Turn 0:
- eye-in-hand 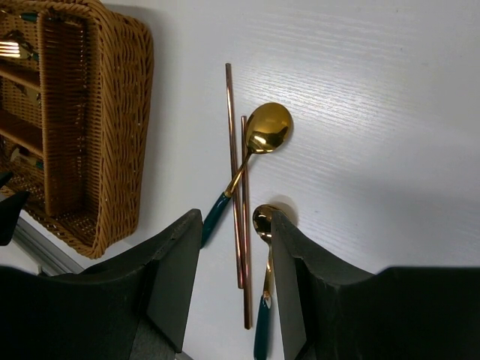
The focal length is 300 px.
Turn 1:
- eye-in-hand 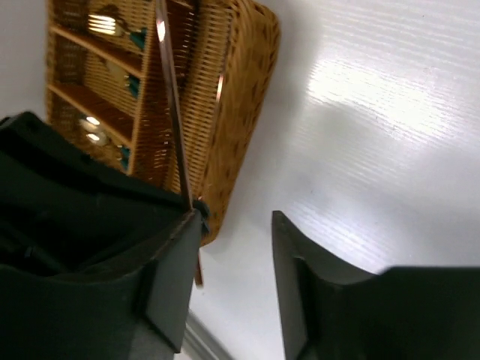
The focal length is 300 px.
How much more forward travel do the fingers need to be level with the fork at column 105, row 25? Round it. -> 36 cm
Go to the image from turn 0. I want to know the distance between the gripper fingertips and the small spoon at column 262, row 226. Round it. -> 12 cm
